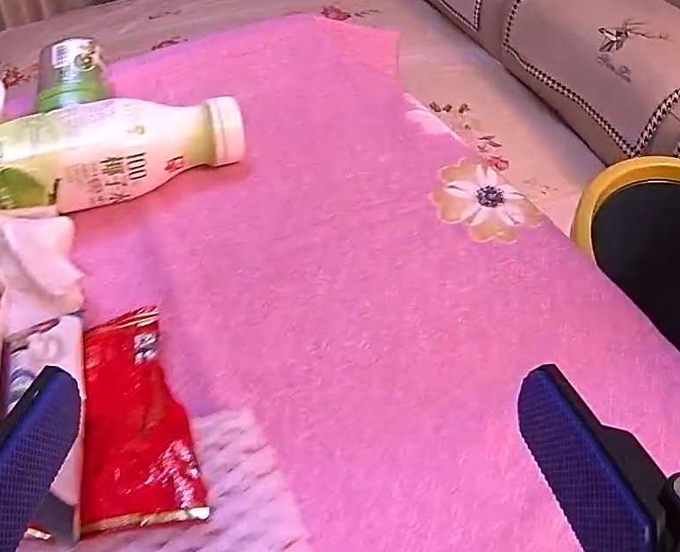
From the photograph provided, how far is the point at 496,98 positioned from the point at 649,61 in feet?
1.564

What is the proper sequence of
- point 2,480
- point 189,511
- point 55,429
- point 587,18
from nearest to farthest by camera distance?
point 2,480 < point 55,429 < point 189,511 < point 587,18

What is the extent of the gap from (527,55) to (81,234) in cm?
129.7

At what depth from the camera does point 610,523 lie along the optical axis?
73 mm

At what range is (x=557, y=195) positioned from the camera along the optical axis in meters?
1.079

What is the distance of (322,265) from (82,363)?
12.4cm

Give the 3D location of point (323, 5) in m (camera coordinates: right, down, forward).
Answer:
(-0.045, -0.986, 1.792)

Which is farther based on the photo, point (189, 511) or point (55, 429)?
point (189, 511)

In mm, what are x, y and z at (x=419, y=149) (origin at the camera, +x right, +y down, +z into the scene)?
(50, -77, 325)

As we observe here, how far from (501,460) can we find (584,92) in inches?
44.49

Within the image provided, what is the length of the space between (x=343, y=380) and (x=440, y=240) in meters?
0.096

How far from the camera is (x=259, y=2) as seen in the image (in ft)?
6.048

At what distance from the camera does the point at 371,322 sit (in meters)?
0.245

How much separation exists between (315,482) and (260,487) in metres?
0.031

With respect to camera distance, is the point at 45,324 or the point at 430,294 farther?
the point at 430,294

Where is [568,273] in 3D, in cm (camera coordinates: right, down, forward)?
(11.9, 0.1, 26.2)

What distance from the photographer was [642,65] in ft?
3.085

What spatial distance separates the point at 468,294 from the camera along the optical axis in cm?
25.5

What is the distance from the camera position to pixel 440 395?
0.220 meters

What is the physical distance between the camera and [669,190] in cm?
39.7

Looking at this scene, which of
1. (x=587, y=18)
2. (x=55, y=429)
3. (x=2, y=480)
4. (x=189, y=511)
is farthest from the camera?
(x=587, y=18)

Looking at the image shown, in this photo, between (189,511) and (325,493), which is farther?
(325,493)

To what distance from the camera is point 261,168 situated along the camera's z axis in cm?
31.5
